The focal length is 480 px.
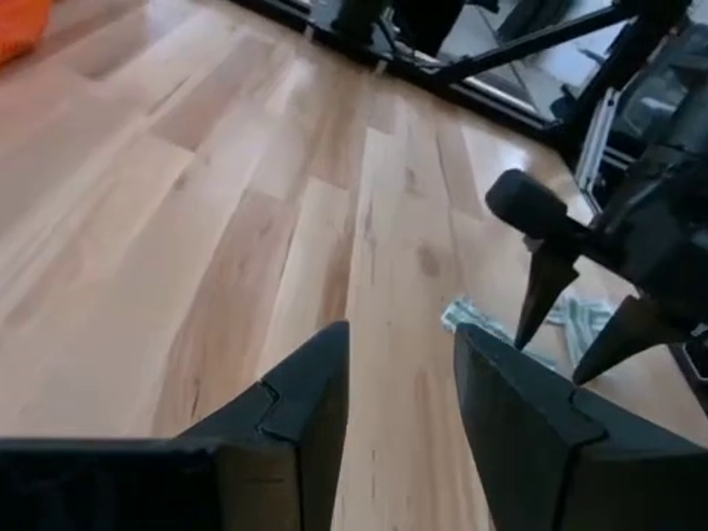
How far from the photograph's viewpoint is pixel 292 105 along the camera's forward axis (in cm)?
48.8

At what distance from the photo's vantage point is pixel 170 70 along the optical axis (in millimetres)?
439

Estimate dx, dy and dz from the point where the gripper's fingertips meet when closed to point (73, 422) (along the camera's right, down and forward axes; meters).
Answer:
(-0.127, 0.044, 0.087)

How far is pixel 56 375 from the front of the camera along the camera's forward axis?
0.207 metres

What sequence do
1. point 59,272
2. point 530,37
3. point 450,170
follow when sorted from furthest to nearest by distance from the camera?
point 530,37, point 450,170, point 59,272

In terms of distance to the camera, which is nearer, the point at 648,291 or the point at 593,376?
the point at 648,291

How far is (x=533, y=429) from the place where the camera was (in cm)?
6.7

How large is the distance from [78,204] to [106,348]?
0.343 feet

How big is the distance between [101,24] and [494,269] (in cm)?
42.9

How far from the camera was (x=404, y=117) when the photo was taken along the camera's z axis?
58.9 centimetres

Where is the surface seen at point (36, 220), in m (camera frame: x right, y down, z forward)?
(-0.173, -0.025, 0.262)

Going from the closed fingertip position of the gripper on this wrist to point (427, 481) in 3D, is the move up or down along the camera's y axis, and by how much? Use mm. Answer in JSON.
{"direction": "down", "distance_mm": 89}

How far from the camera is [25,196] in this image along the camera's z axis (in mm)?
271

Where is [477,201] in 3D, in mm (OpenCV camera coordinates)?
(129, -67, 499)

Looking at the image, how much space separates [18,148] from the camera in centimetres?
29.5

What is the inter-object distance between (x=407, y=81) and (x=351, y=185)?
1.130 ft

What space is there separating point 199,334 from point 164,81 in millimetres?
274

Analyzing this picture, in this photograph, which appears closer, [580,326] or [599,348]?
[599,348]

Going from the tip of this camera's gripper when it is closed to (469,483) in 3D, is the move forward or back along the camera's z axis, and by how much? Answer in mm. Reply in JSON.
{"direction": "forward", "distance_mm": 140}

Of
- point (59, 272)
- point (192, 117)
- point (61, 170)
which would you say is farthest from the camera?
point (192, 117)

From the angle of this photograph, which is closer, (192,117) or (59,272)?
(59,272)

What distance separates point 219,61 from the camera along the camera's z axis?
0.493m

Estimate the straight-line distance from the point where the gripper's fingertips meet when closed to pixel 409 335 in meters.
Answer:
0.207

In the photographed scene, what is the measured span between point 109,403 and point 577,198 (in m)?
0.604

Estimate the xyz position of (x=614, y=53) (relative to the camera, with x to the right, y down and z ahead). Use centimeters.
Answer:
(36.4, -29.5, 65.8)

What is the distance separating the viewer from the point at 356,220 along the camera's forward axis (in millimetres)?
385

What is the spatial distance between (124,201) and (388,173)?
24.7 cm
